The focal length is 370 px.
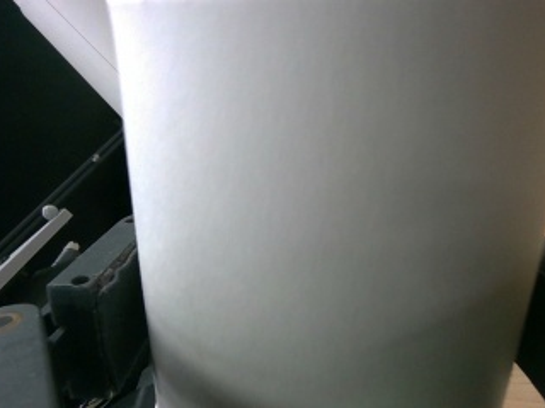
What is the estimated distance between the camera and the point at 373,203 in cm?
5.1

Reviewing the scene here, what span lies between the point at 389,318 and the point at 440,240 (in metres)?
0.014

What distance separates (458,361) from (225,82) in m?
0.058

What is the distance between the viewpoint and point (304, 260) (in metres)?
0.054

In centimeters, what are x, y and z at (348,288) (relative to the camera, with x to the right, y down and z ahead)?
(1.1, 1.3, 5.5)

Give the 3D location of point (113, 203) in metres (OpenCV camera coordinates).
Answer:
(-0.571, -0.003, 1.346)

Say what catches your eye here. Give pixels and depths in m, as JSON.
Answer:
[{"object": "cup wall", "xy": [341, 204], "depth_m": 0.051}]

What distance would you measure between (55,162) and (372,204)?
1414 mm

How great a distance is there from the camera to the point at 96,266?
6.9 centimetres

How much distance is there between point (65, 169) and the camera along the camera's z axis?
1266 mm

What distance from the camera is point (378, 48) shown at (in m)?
0.045

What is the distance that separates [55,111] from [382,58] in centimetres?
145.6

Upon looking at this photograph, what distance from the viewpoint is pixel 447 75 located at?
4.6 centimetres

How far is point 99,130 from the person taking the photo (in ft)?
4.409

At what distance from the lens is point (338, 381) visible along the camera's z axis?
0.197 feet

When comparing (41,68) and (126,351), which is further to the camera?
(41,68)

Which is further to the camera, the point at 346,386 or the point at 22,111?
the point at 22,111
